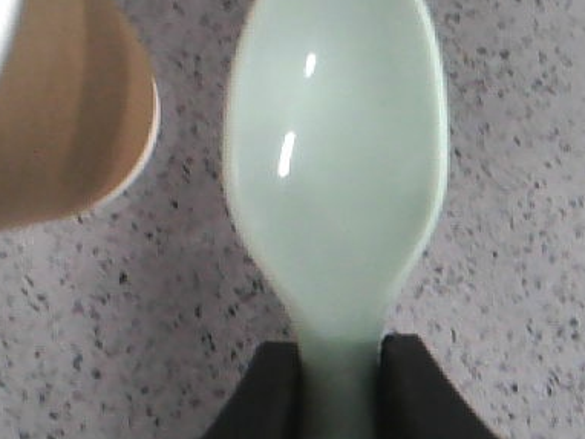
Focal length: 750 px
How far is point (189, 338) from where the picture was taken?
[a] 77 mm
[b] 218 mm
[c] 129 mm
b
How far is point (432, 124) from where the picture was taken?
[a] 67 mm
[b] 132 mm
b
How far is point (3, 58) from where the picture was taken?
[a] 91 mm
[b] 161 mm
a
